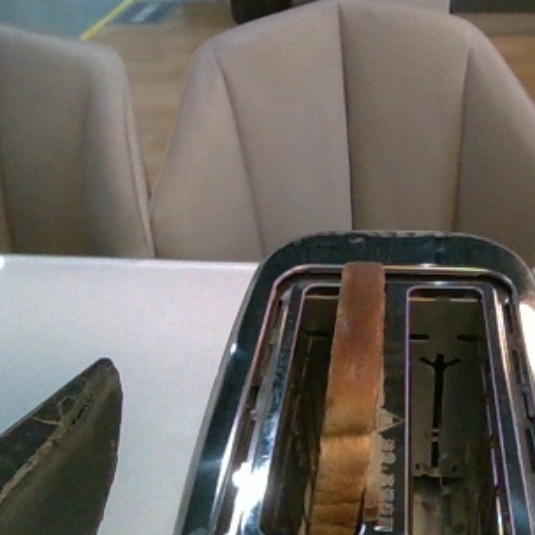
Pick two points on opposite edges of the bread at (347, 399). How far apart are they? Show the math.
Physical size ~ 2.0 cm
Opposite edges: (326, 397), (380, 404)
Size in the image = sqrt((380 - 326)**2 + (404 - 397)**2) = 54 px
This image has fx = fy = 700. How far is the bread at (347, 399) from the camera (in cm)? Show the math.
Distance = focal length * physical size / size in the image = 700 * 2.0 / 54 = 25.9 cm
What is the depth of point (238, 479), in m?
0.27
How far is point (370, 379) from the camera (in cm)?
25.2
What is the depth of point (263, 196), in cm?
85.7
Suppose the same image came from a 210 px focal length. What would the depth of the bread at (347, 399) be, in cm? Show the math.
Distance = focal length * physical size / size in the image = 210 * 2.0 / 54 = 7.8 cm
